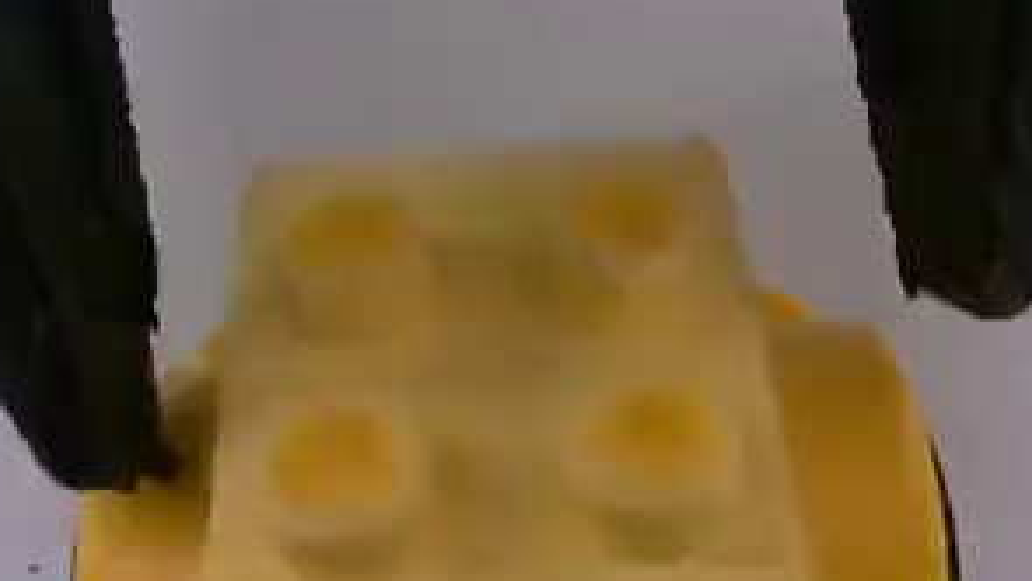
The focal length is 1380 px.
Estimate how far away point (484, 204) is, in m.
0.088
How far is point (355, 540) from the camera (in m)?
0.074
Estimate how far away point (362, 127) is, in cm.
14.7
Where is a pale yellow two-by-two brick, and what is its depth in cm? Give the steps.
Position in the image: (509, 376)
Edges: (210, 486), (785, 443)
Size in the image = √((785 − 210)² + (486 − 443)²) = 577 px
Real size ≈ 3.3 cm
Distance = focal length × real size / size in the image = 1380 × 3.3 / 577 = 7.9 cm
